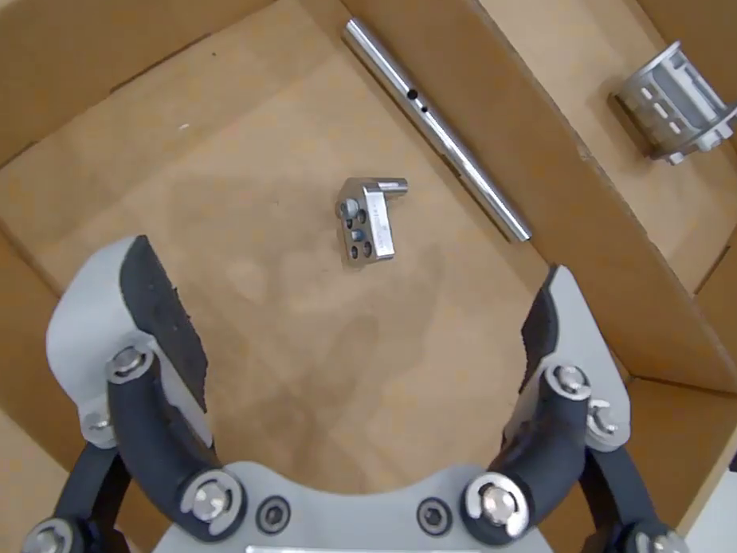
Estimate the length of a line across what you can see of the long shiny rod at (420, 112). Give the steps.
Physical span ≈ 15.1 cm
Edge pixels: (347, 22), (526, 241)
Span in the image = sqrt((526 - 347)^2 + (241 - 22)^2) = 283 px
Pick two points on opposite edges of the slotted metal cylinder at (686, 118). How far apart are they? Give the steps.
Physical span ≈ 6.4 cm
Edge pixels: (645, 64), (710, 149)
Span in the image = sqrt((710 - 645)^2 + (149 - 64)^2) = 107 px
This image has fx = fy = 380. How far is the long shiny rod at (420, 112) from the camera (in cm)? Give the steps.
Distance from the camera = focal length * physical span / span in the image = 380 * 15.1 / 283 = 20.3 cm
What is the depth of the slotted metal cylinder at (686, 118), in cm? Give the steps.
Distance from the camera = focal length * physical span / span in the image = 380 * 6.4 / 107 = 22.7 cm
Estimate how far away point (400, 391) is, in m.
0.195
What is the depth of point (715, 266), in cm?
26.0
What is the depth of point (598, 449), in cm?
7.7
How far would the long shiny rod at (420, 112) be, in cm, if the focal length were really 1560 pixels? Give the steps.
Distance from the camera = focal length * physical span / span in the image = 1560 * 15.1 / 283 = 83.2 cm
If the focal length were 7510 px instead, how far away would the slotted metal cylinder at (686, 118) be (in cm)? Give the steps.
Distance from the camera = focal length * physical span / span in the image = 7510 * 6.4 / 107 = 449.2 cm
